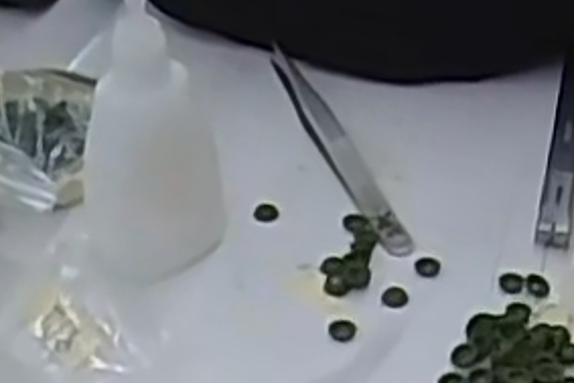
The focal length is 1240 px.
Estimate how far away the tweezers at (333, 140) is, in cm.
44.7
